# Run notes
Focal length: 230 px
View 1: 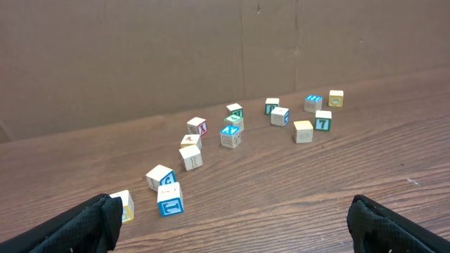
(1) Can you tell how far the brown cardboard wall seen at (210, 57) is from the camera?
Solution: Looks like 58.7 centimetres.
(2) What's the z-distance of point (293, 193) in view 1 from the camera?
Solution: Roughly 32.5 centimetres from the viewpoint.
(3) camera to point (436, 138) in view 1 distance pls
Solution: Point (436, 138) in view 1 sits about 40.1 centimetres away.
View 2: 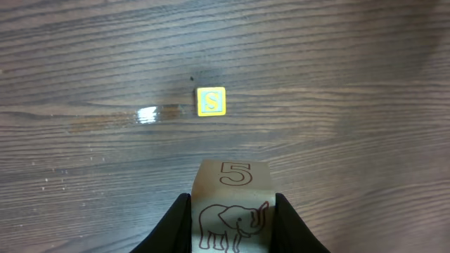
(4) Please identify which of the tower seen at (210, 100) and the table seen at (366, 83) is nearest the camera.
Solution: Pretty sure it's the tower.
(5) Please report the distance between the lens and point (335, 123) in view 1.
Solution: Point (335, 123) in view 1 sits about 48.2 centimetres away.
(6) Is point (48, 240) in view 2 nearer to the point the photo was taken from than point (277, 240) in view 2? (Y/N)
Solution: N.
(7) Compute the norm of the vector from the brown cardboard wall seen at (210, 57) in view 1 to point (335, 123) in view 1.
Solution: 33.7 centimetres
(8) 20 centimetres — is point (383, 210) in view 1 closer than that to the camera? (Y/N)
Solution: Y.
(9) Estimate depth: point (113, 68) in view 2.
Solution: Approximately 24.7 centimetres.
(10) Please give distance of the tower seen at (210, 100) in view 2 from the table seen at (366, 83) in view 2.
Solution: roughly 22.1 centimetres
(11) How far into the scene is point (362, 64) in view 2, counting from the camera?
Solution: Approximately 30.4 centimetres.
